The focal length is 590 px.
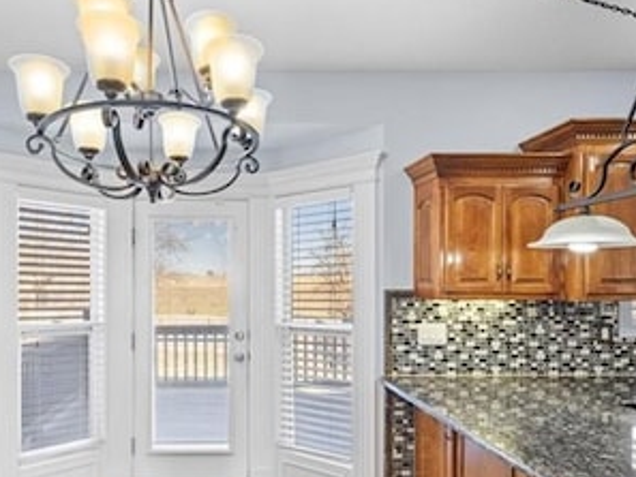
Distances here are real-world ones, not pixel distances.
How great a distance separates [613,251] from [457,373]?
3.51 feet

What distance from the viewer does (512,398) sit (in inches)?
121

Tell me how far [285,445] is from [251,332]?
0.79m

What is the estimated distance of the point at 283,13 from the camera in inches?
114

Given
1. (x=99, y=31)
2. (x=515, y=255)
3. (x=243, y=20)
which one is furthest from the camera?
(x=515, y=255)

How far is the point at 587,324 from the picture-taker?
383cm

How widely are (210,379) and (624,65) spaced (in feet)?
10.4

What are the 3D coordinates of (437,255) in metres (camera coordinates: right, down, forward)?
(0.63, 0.10, 3.40)

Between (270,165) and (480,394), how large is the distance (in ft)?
6.59

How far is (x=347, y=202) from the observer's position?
383 centimetres

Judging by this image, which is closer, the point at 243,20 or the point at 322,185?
the point at 243,20

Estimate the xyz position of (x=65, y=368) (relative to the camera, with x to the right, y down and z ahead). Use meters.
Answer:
(-1.67, 0.86, 3.63)

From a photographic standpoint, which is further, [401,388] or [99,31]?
[401,388]

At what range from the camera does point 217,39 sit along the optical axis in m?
1.58

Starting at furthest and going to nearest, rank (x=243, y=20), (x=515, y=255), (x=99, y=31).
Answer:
(x=515, y=255) > (x=243, y=20) > (x=99, y=31)

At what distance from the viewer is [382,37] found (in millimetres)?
3231

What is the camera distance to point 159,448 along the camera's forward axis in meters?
3.87

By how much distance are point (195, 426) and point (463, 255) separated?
6.87ft

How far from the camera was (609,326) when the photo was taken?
385 cm

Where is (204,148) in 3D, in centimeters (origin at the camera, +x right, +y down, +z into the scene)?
(-80, -61, 399)

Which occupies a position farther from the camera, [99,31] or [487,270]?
[487,270]

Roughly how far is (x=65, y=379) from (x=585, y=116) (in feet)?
11.9

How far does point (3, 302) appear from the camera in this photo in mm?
3285
